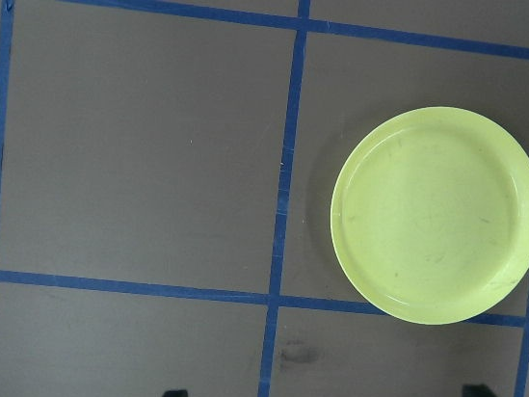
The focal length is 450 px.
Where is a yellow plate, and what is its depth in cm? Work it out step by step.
Location: (436, 204)
Edges: (436, 107), (436, 323)
Apparent size = 323 − 107 = 216 px
Physical size ≈ 18.4 cm
Distance from the camera = focal length × physical size / apparent size = 450 × 18.4 / 216 = 38.3 cm
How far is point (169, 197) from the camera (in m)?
0.379
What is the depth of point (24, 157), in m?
0.370
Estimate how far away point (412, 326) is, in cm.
40.2
